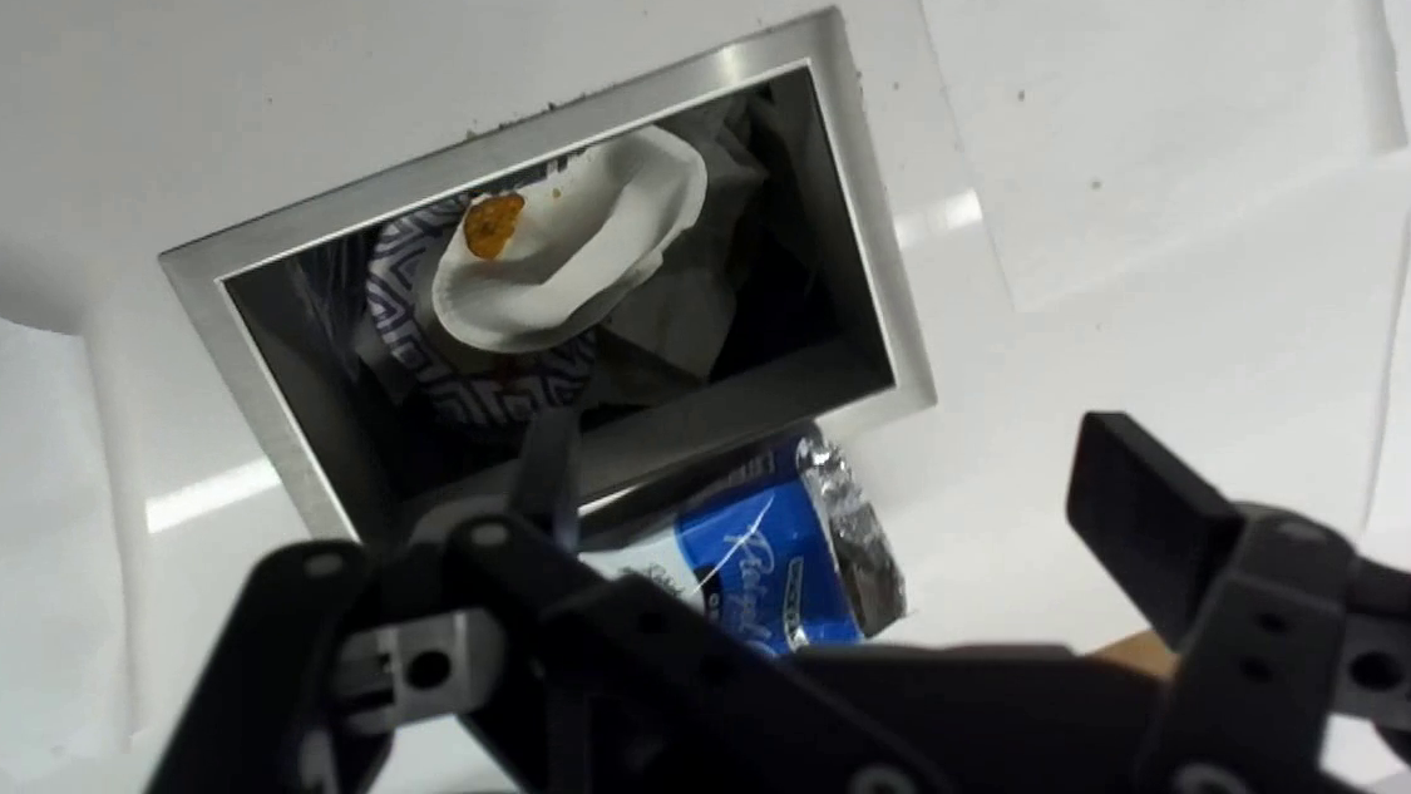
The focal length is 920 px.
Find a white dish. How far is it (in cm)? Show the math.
Pixel: (607, 212)
Edges: (441, 324), (705, 170)
Size in the image = sqrt((705 - 441)**2 + (324 - 170)**2) = 306 px
True size ~ 17.9 cm
Depth = focal length * true size / size in the image = 920 * 17.9 / 306 = 53.8 cm
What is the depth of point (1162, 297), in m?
0.43
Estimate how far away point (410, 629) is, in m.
0.11
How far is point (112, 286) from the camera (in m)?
0.37
